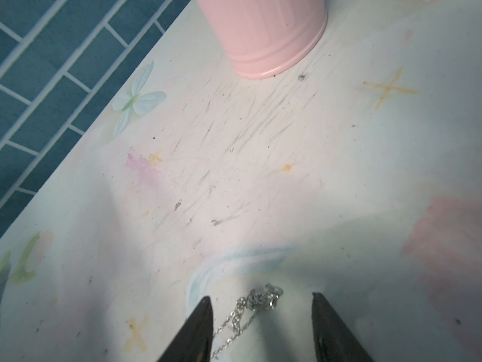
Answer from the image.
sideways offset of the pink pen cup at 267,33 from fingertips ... right: 6mm
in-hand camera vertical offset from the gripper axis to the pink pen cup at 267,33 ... up: 114mm
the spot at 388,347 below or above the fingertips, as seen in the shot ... below
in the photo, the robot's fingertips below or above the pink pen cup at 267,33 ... below
